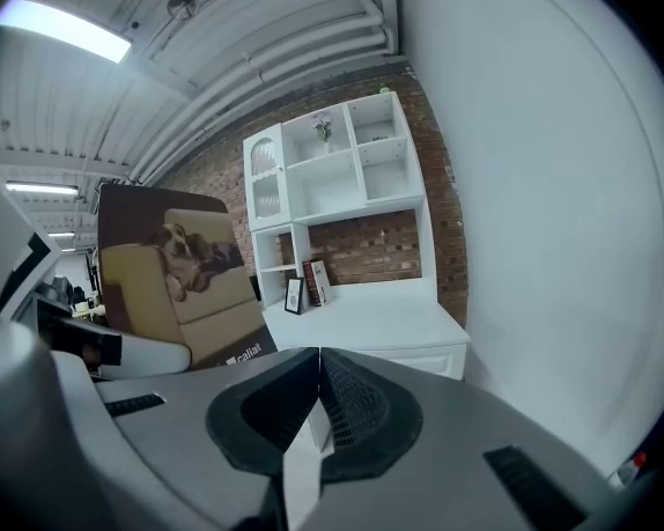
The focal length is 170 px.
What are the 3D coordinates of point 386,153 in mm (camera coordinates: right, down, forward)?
(317, -629, 873)

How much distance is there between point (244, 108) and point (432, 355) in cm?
224.0

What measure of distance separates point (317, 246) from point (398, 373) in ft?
3.923

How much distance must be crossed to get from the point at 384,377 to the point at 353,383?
15 millimetres

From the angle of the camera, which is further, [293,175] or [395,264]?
[395,264]

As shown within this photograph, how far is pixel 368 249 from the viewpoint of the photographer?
3.793 ft

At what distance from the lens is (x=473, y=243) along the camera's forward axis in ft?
2.945

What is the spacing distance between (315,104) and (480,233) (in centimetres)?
149.6

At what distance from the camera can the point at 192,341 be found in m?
0.137

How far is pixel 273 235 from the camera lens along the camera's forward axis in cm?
120.7

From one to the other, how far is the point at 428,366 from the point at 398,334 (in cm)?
14.6

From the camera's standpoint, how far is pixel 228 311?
18.2 cm

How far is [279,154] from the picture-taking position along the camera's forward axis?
90.7cm

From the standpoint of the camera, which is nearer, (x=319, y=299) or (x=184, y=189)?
(x=319, y=299)

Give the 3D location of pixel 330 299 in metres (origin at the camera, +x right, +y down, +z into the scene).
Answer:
(-0.010, 0.216, 1.115)

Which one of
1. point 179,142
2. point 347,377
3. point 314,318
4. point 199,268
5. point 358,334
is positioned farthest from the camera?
point 179,142

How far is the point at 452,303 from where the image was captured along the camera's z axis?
1.057 metres

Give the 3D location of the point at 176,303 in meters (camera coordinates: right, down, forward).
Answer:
(-0.156, 0.039, 0.137)

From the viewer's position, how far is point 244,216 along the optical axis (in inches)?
55.13

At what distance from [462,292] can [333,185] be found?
1110mm

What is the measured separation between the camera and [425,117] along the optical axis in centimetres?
93.9

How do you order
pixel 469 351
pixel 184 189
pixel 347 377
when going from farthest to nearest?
pixel 184 189 → pixel 469 351 → pixel 347 377
